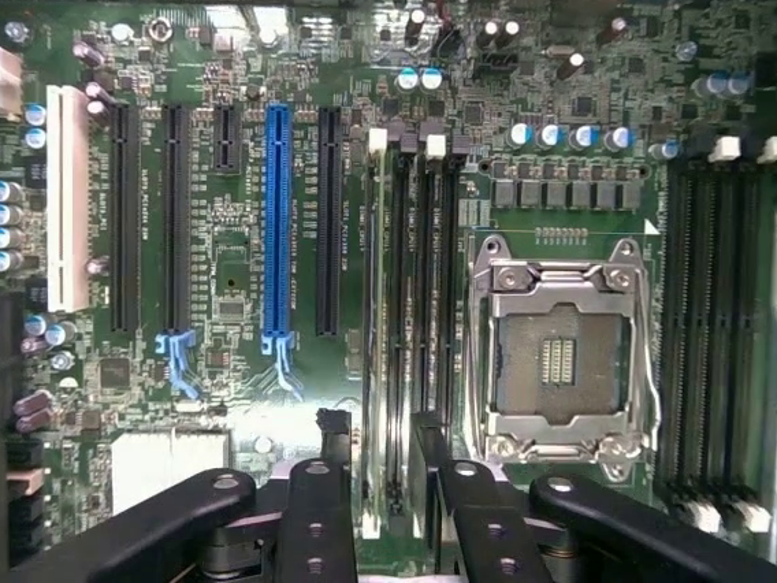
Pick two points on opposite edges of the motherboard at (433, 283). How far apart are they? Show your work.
True size ≈ 30.5 cm
Edges: (24, 290), (762, 278)
Size in pixels = sqrt((762 - 24)^2 + (290 - 278)^2) = 738 px
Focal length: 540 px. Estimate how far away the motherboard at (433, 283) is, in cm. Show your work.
Distance from the camera = focal length * true size / size in pixels = 540 * 30.5 / 738 = 22.3 cm
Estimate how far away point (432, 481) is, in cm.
10.6
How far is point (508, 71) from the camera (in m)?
0.213
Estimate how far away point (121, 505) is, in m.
0.210
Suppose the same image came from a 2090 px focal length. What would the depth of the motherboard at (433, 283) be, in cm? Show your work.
Distance from the camera = focal length * true size / size in pixels = 2090 * 30.5 / 738 = 86.4 cm
